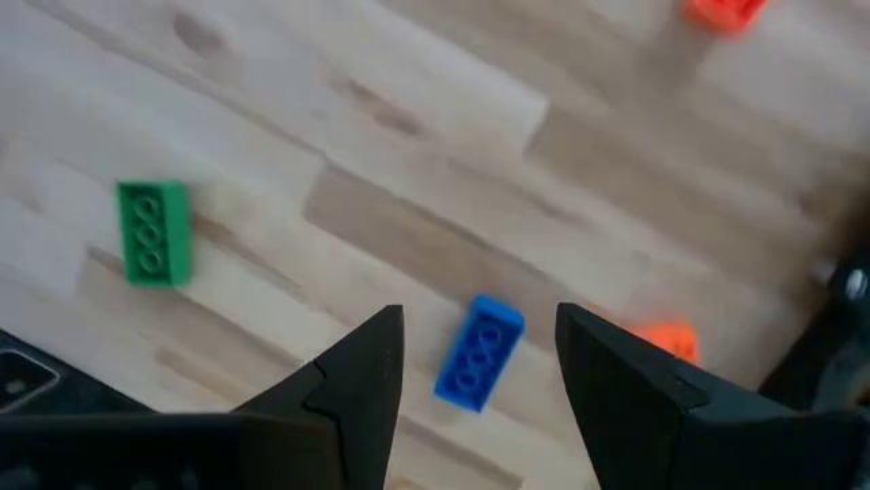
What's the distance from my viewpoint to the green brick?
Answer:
about 10 inches
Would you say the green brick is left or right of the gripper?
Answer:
left
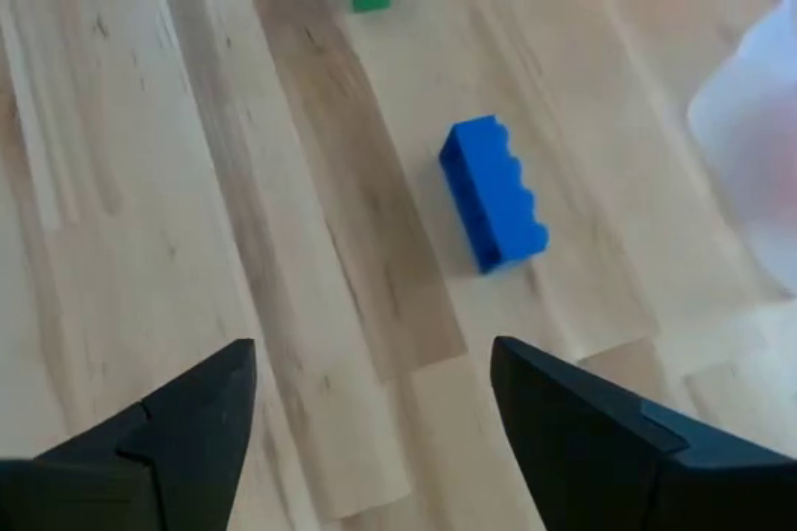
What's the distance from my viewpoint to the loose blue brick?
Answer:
about 8 inches
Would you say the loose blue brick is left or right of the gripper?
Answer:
right
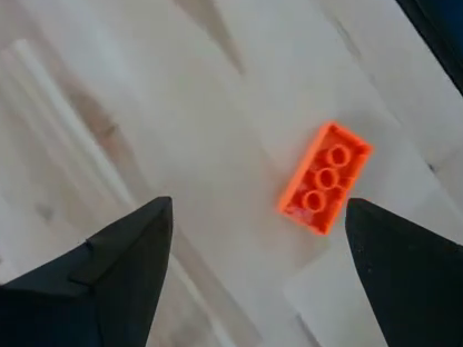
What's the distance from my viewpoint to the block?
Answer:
about 9 inches
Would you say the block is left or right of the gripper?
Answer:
right
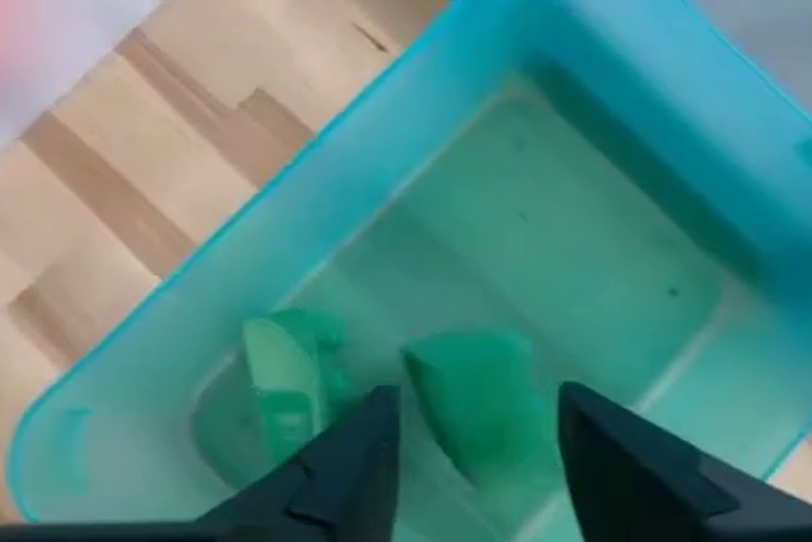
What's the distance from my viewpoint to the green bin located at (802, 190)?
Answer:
about 6 inches
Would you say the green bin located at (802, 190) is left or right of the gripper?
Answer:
right
